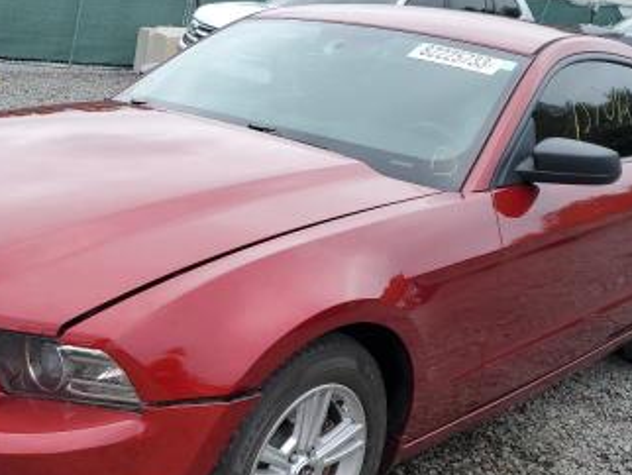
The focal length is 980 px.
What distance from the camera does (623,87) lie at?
417 cm

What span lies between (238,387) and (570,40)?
88.4 inches

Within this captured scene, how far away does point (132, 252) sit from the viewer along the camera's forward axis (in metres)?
2.27

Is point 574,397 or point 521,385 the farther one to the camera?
point 574,397

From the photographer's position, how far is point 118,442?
80.4 inches

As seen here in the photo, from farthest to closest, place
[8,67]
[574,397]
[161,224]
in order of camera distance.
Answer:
1. [8,67]
2. [574,397]
3. [161,224]

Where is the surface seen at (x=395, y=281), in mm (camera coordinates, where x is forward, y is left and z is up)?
(2652, -209, -119)

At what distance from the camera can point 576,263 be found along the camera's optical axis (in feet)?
11.6

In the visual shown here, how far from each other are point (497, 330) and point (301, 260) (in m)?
0.98

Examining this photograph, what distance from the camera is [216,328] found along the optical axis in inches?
86.1

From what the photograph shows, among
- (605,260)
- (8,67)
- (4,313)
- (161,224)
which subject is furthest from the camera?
(8,67)

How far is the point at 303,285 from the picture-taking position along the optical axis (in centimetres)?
238

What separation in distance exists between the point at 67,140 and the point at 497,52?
1.54 m

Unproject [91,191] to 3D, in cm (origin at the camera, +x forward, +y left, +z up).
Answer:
(258, 60, 12)

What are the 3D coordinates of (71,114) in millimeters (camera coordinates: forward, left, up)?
(3433, 864, 436)

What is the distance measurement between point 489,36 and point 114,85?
9.29 meters

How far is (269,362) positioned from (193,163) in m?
0.83

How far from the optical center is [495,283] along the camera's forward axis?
10.1ft

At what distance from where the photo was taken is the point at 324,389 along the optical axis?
252cm

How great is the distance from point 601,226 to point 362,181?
1139 millimetres

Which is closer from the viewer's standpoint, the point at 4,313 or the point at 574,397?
the point at 4,313

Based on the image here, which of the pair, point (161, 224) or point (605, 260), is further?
point (605, 260)

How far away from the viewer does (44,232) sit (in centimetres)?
231
